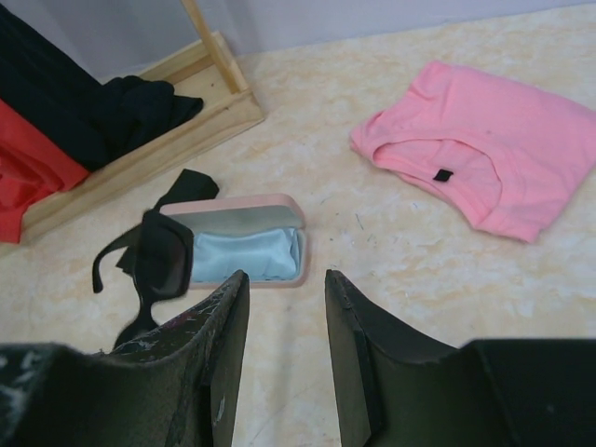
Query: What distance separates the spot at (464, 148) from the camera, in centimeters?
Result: 41.8 centimeters
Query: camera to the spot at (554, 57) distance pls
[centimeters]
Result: 47.3 centimeters
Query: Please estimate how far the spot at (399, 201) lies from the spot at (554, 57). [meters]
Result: 0.295 meters
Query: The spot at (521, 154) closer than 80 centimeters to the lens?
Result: Yes
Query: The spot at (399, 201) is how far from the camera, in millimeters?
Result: 428 millimeters
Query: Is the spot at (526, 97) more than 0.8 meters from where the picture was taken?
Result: No
